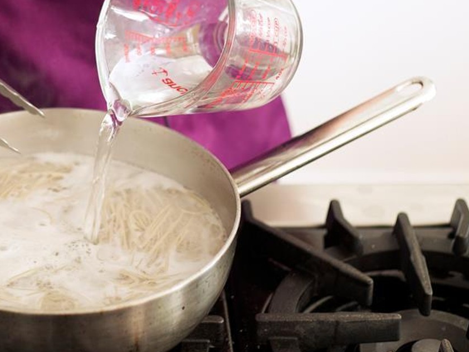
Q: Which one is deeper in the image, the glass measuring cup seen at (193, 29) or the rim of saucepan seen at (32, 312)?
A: glass measuring cup
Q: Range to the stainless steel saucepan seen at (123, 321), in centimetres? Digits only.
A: 78.9
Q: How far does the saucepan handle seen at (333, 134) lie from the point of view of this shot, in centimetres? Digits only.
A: 93.7
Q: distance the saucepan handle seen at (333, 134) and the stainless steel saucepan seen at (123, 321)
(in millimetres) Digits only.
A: 235
